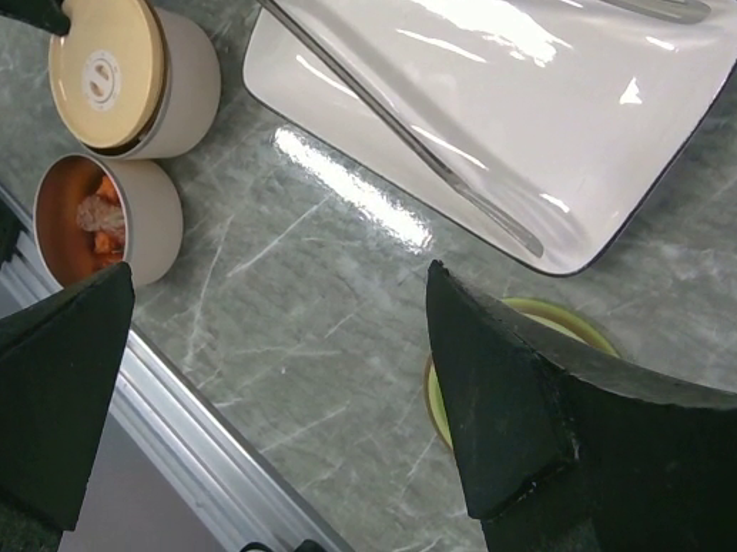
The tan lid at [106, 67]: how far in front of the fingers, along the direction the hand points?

24.4 centimeters.

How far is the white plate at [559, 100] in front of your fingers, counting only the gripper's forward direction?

15.4 centimeters.

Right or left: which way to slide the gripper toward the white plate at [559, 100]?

Right.

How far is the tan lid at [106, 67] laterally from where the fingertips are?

13.0 centimeters to the left.

